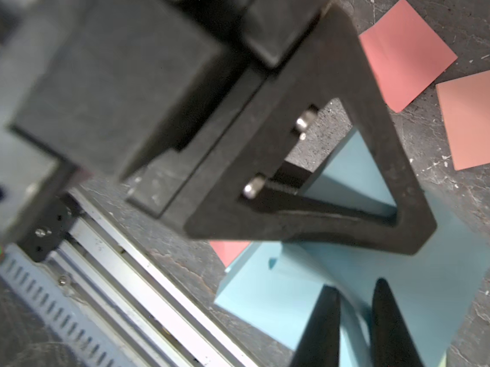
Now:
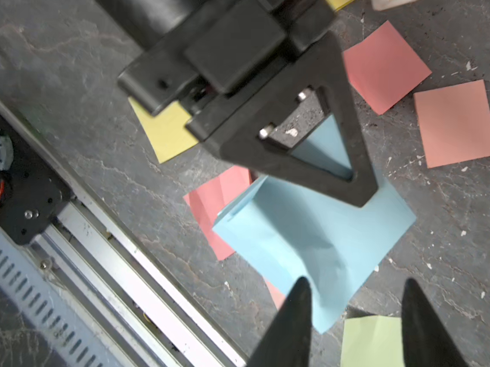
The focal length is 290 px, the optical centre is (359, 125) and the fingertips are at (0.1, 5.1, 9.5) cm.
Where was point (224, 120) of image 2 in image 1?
[180, 185]
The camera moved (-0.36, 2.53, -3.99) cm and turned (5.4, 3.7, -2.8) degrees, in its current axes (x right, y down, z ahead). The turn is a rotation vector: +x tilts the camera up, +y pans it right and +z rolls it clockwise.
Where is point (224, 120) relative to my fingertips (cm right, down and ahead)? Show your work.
Match in image 1: (180, 185)
Lens distortion: small
With the camera's turn undone = (180, 185) rotated by (-5.4, -3.7, 2.8) degrees = (145, 208)
Shift in y = 208 − 120 = 88 px
Pixels from centre = 208 − 125 = 83 px
Depth = (focal length × move down − pixels from centre × move ahead) ÷ shift = (290 × 2.53 − 83 × (-3.99)) ÷ 88 = (733.7 − (-331.17)) ÷ 88 = 1064.87 ÷ 88 = 12.1 cm
Right of the camera = (x − centre x) × depth ÷ focal length = (224 − 359) × 12.1 ÷ 290 = -5.6 cm
Down from the camera = (y − centre y) × depth ÷ focal length = (120 − 125) × 12.1 ÷ 290 = -0.2 cm
Offset = (right, down, depth) − fingertips = (-5.6, -0.2, 12.1) − (0.1, 5.1, 9.5) = (-5.7, -5.3, 2.6) cm
Between the fingers? no
